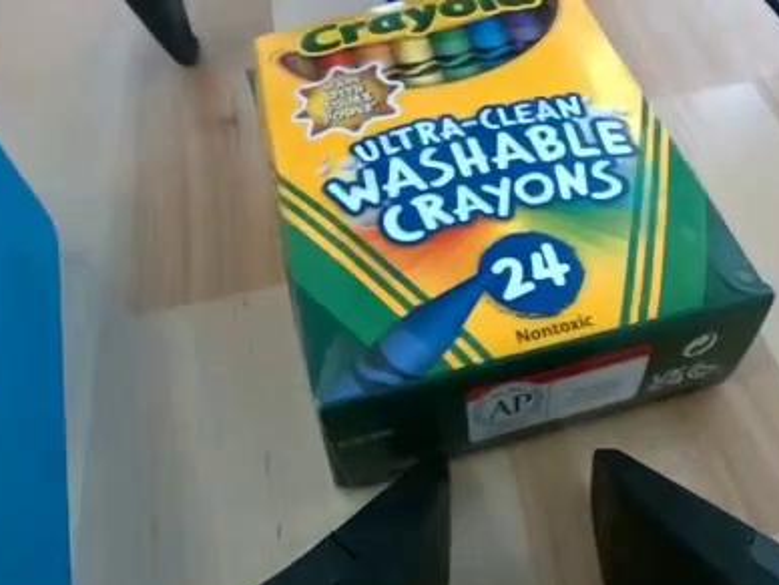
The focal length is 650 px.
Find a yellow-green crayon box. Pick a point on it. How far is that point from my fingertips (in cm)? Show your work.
Where the fingertips would meet: at (518, 482), depth: about 11.0 cm
Yellow-green crayon box: at (529, 292), depth: about 9.7 cm
Forward = object depth - fingertip depth = 9.7 - 11.0 = -1.3 cm
Right of the fingertips: about 0.0 cm
Down from the fingertips: about -3.0 cm
Total distance = sqrt(forward^2 + right^2 + down^2) = sqrt((-1.3)^2 + 0.0^2 + (-3.0)^2) = 3.3 cm
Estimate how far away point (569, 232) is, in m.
0.102
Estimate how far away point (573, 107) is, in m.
0.115
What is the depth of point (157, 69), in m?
0.183
